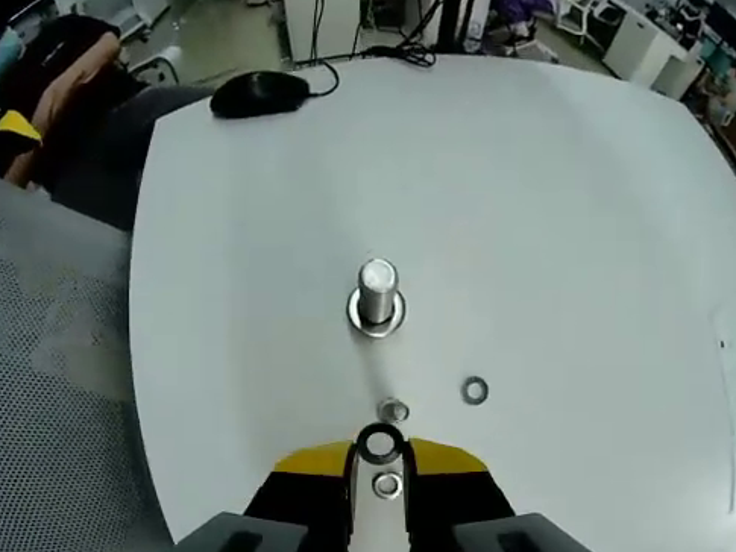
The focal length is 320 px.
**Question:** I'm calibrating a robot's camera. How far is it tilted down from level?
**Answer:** Approximately 67°

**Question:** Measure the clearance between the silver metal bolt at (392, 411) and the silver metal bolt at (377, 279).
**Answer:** Approximately 45 millimetres

